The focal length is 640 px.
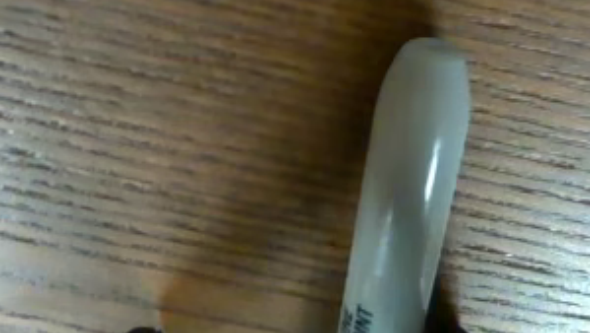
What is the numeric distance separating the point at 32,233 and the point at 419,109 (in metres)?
0.059

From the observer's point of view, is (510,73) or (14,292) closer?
(510,73)

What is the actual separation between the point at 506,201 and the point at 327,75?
1.16 inches

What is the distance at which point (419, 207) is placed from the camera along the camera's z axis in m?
0.077

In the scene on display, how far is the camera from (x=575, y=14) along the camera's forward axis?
0.237 feet

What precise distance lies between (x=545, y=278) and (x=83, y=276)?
0.067 meters

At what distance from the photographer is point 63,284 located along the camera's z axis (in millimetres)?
97

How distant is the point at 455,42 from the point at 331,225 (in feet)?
0.098

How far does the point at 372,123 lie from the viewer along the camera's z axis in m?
0.081

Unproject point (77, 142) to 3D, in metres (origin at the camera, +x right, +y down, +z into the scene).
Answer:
(-0.029, -0.003, 0.086)

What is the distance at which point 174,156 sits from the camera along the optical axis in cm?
8.5

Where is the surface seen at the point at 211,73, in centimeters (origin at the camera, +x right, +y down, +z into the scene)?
(-1.0, -1.2, 7.9)

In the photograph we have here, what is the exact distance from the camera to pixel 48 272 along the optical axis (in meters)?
0.096

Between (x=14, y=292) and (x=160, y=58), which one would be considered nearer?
(x=160, y=58)

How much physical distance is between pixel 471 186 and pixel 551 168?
1.0 centimetres

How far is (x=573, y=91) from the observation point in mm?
77

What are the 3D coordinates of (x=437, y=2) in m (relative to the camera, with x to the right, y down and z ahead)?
(0.016, -0.019, 0.073)

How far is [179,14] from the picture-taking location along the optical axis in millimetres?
76

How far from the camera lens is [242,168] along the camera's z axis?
8.5cm
